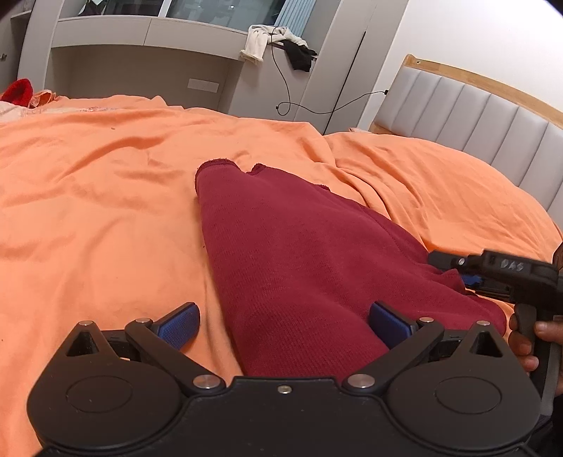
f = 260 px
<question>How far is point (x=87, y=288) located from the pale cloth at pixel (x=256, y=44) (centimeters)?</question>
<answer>Around 172.3 centimeters.</answer>
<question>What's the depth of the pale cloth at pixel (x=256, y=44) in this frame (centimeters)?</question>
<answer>That's 129.3 centimeters.</answer>
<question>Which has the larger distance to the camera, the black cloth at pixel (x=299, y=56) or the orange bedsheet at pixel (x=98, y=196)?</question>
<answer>The black cloth is the farther one.</answer>
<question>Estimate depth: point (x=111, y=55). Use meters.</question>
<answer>About 1.346 meters from the camera.</answer>
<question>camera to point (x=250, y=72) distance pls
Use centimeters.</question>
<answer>145.6 centimeters, roughly.</answer>
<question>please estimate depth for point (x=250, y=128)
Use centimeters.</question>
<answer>Close to 53.4 centimeters.</answer>
